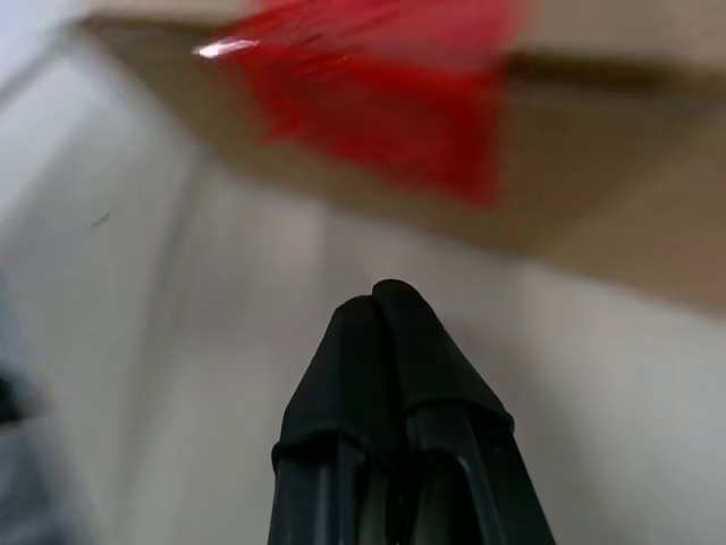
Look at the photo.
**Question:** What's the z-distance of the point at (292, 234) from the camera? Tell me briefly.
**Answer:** I'd say 5.7 in.

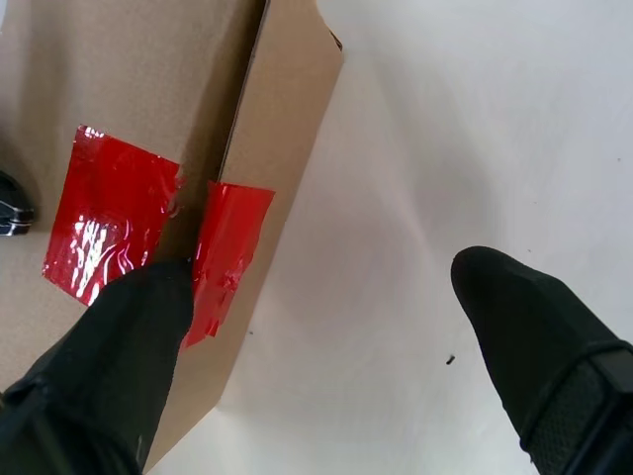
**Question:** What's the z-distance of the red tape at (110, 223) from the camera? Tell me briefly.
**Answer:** I'd say 3.9 in.

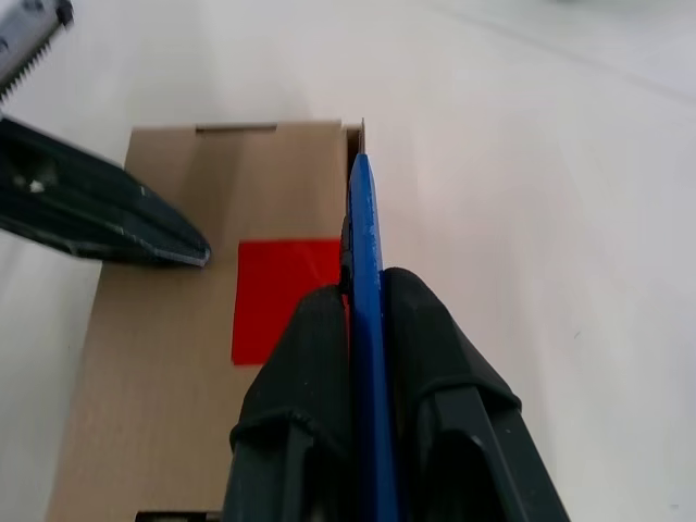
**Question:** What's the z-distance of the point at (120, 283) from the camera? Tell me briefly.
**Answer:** I'd say 5.5 in.

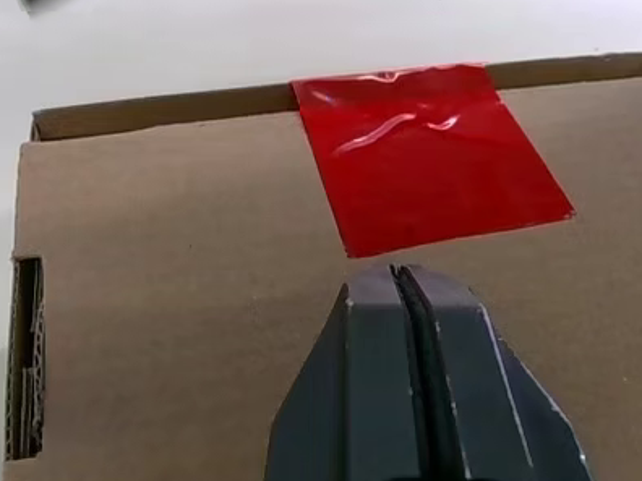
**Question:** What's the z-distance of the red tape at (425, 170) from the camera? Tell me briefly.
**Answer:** I'd say 5.0 in.

